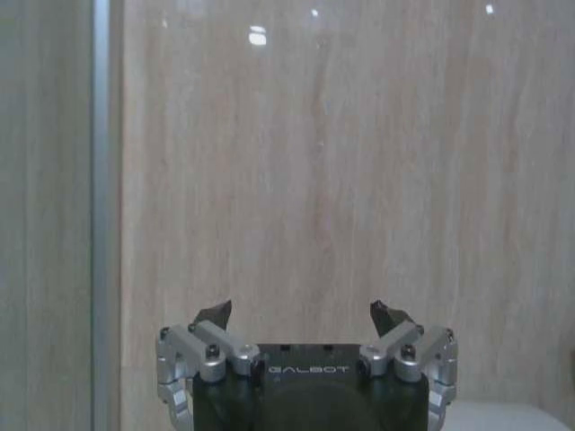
The scene depth at the spot at (44, 101) is 45.1 cm.
The estimated distance from the spot at (322, 322) to the spot at (66, 127) is 47.8 cm.
From where the picture was taken, the spot at (284, 202) is about 52.3 cm away.
The distance from the camera to the spot at (322, 322) comes out to 52.3 cm.
The estimated depth of the spot at (236, 297) from the camera is 50.7 cm.
The spot at (284, 202) and the spot at (236, 297) are 15.0 cm apart.
The camera sees the spot at (66, 127) at a depth of 44.7 cm.
